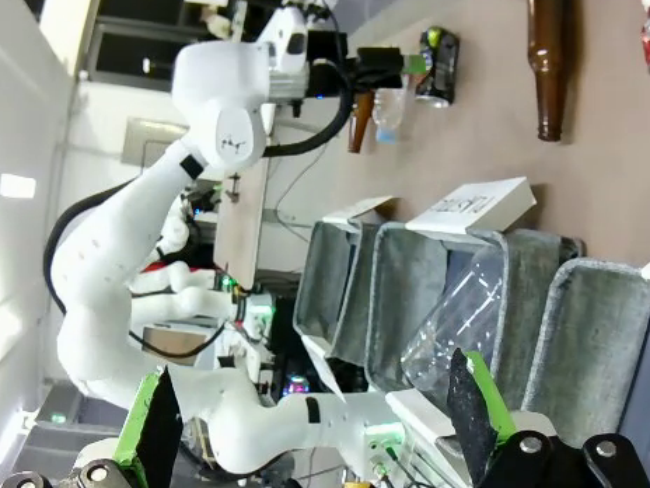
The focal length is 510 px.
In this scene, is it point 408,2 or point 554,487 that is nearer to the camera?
point 554,487

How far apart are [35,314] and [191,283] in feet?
10.23

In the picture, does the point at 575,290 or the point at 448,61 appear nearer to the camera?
the point at 575,290

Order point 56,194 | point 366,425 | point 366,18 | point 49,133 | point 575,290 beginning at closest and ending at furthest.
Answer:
point 575,290 < point 366,425 < point 366,18 < point 49,133 < point 56,194

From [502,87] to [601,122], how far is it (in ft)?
0.60

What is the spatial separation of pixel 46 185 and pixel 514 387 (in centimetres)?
526.0

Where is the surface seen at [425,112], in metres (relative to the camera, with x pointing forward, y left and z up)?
(0.796, -0.162, 0.210)

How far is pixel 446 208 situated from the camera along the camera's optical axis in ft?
1.92

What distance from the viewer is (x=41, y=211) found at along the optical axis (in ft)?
14.82

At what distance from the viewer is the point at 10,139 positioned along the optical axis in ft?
11.45

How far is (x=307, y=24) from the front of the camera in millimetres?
652

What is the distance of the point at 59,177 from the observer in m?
5.15

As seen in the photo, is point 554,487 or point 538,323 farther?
point 538,323

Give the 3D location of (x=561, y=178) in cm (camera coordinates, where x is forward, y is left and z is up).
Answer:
(50.2, -25.0, 6.9)

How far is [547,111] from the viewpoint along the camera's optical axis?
1.591 ft

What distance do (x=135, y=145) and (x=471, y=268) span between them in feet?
17.92

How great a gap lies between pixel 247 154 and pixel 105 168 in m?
5.29

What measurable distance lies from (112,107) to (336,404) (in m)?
5.27

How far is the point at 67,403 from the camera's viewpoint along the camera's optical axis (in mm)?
4580

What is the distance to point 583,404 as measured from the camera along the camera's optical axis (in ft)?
1.28

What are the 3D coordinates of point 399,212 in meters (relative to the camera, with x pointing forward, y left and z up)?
(0.847, -0.125, 0.052)

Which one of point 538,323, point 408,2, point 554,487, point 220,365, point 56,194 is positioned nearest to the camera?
point 554,487

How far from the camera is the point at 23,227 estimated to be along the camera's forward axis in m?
4.01
